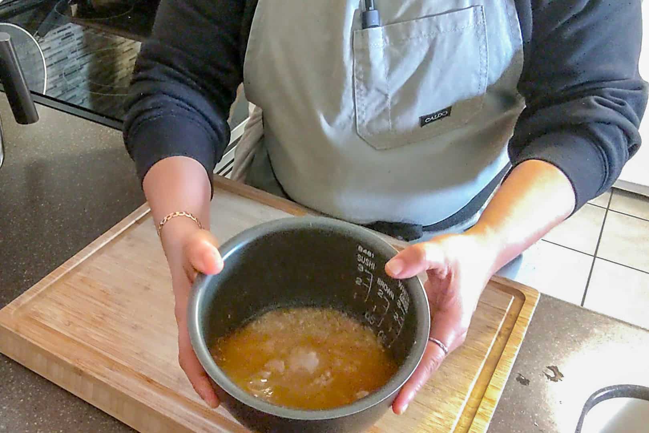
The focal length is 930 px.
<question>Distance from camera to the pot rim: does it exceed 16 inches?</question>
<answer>Yes.</answer>
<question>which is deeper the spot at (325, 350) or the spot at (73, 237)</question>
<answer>The spot at (73, 237).</answer>
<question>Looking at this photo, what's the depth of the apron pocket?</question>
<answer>45.2 inches.</answer>
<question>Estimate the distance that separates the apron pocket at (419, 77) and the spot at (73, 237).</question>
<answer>19.5 inches.</answer>
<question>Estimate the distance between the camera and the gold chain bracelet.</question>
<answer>41.4 inches.</answer>
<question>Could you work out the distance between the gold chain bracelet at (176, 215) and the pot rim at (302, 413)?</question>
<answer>13.9 inches.</answer>
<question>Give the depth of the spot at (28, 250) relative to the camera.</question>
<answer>47.2 inches.</answer>
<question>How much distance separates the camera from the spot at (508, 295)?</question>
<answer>44.5 inches.</answer>
